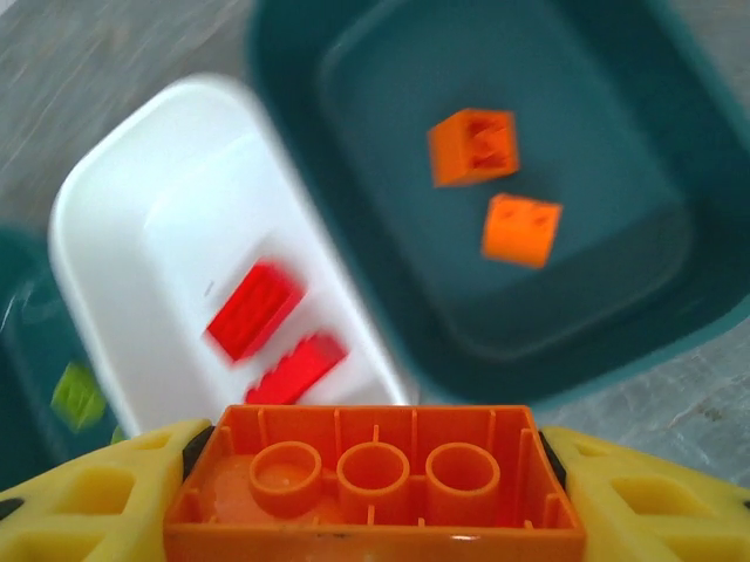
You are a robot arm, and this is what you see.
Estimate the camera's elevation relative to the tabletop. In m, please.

0.268 m.

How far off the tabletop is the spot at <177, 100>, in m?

0.059 m.

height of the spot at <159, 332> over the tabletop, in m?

0.023 m.

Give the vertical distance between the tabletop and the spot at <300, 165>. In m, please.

0.065 m.

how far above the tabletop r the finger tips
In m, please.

0.181 m.

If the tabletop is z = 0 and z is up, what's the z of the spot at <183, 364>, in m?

0.017 m.

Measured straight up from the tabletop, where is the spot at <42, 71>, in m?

0.000 m.

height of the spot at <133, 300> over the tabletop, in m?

0.032 m.

